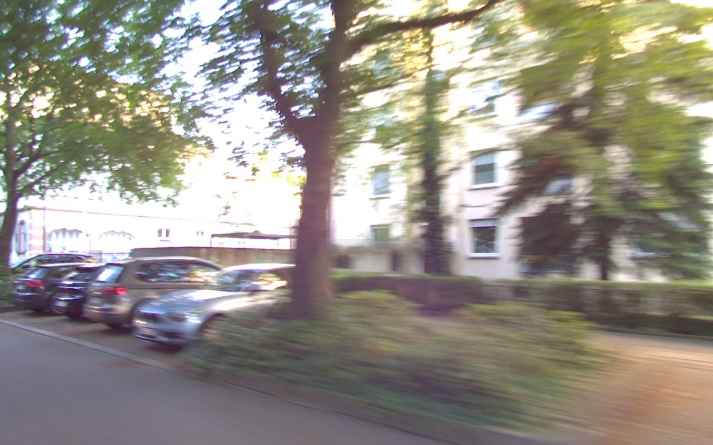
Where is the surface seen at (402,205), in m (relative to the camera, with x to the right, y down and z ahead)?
(1.23, -0.44, 13.44)

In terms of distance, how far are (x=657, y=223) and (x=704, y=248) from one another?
60.0 inches

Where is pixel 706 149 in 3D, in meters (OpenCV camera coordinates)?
(7.89, -1.58, 11.57)

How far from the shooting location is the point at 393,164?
12803 millimetres

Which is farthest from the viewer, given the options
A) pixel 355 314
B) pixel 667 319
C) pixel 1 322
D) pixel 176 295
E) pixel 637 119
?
pixel 1 322

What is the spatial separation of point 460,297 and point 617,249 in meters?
3.63

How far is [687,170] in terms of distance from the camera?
458 inches

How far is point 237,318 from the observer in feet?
27.0

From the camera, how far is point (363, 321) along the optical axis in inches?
305

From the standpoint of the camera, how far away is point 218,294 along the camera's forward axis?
338 inches

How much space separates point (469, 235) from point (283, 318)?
14.2 m

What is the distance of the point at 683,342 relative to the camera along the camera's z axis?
8.40 metres

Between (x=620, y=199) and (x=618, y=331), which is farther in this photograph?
(x=620, y=199)

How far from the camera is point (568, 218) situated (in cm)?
1477

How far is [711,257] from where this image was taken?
38.9 feet

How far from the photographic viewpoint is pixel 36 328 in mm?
11031

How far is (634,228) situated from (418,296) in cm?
508

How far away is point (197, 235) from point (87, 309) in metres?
30.5

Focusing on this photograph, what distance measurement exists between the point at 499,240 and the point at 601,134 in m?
7.20

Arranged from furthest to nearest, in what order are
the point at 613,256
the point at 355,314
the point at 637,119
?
1. the point at 613,256
2. the point at 637,119
3. the point at 355,314

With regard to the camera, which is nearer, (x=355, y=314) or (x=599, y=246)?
(x=355, y=314)

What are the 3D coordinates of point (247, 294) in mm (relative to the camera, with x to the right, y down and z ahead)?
(-1958, 1262, 8737)
